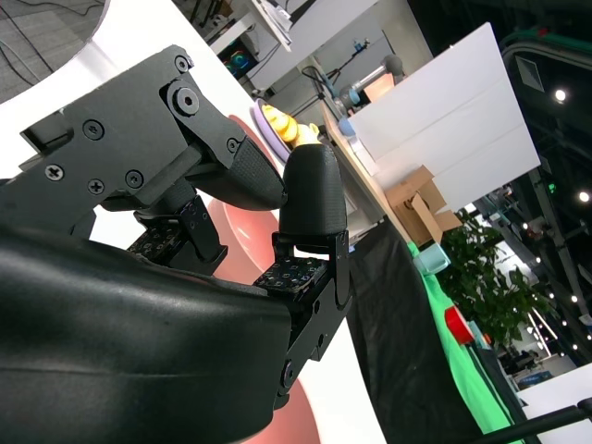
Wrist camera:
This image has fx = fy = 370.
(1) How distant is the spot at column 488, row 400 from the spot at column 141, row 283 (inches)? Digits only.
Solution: 36.4
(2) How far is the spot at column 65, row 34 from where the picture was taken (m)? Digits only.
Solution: 1.568
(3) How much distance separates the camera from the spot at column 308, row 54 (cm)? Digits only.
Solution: 300.1
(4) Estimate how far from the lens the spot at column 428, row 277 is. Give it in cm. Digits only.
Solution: 111.1
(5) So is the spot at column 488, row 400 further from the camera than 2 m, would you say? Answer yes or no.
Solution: No
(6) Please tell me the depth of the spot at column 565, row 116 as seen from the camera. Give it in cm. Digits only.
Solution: 344.8
